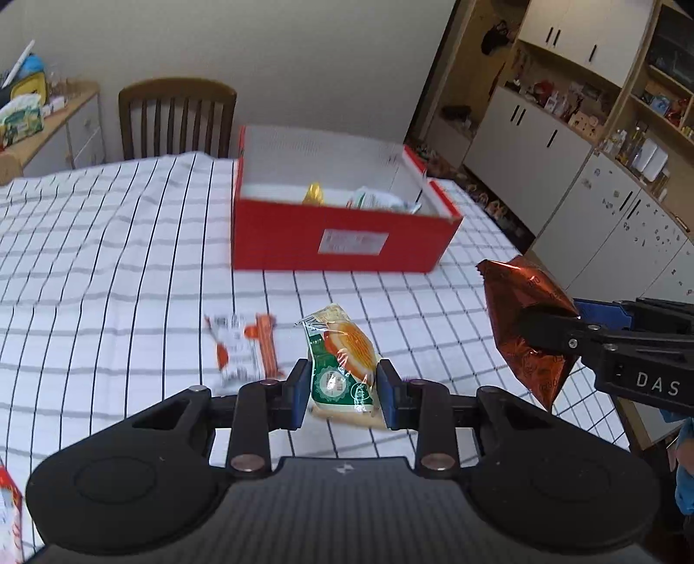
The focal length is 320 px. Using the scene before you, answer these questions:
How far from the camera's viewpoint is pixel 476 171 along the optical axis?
94.41 inches

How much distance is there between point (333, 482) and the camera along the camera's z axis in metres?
0.06

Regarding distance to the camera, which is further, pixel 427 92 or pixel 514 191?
pixel 427 92

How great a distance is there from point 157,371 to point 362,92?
1228mm

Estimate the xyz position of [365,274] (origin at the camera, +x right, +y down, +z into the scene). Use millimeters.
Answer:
(29, -19, 427)

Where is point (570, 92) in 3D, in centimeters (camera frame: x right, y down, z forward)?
(171.9, -149.0, 165.7)

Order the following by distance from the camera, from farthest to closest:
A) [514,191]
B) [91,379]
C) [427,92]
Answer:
[427,92]
[514,191]
[91,379]

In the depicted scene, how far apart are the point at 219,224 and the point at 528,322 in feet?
1.30

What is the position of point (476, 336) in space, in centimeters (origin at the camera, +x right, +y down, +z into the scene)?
(17.6, 6.3, 40.2)

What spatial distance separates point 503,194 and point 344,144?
7.014 ft

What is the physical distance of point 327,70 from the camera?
39.32 inches

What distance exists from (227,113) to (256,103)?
6.84 inches

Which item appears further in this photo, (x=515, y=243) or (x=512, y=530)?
(x=515, y=243)

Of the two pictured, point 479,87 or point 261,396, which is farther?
point 479,87

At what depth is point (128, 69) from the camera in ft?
2.36

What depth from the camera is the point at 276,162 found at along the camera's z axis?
48.3 centimetres

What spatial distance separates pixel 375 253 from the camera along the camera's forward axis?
0.40 metres

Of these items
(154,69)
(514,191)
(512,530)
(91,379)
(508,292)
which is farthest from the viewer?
(514,191)

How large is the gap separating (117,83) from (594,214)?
2430mm

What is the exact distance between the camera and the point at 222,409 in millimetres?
89

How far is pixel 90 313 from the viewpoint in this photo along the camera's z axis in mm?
277

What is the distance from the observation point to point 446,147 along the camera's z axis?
2.68 metres

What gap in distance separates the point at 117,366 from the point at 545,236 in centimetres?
231.8
